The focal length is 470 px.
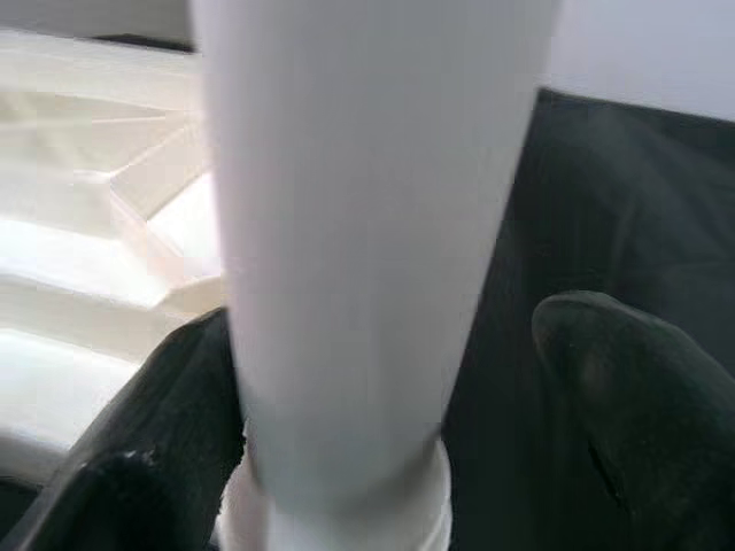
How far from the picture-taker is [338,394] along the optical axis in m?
0.064

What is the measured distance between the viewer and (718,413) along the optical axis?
0.060 metres

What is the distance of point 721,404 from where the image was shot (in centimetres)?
6.1

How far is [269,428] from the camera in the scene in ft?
0.226

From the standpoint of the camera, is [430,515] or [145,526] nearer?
[145,526]

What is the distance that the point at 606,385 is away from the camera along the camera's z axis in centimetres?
7.2

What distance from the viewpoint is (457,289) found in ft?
0.211

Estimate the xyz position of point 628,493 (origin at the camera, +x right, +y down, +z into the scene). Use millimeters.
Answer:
(38, 32, 67)

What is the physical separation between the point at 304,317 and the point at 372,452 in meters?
0.025

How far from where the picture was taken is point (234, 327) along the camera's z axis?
67 millimetres

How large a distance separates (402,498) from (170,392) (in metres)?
0.044

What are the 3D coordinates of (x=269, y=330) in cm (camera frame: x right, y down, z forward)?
(-1.4, 0.8, 6.4)

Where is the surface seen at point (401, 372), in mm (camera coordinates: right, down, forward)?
(5, 14, 63)

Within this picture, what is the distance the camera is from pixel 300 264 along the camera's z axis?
0.205ft

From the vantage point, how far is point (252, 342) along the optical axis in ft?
0.214

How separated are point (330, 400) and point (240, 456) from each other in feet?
0.057

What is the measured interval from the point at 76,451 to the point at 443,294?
50mm

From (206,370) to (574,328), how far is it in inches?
2.46
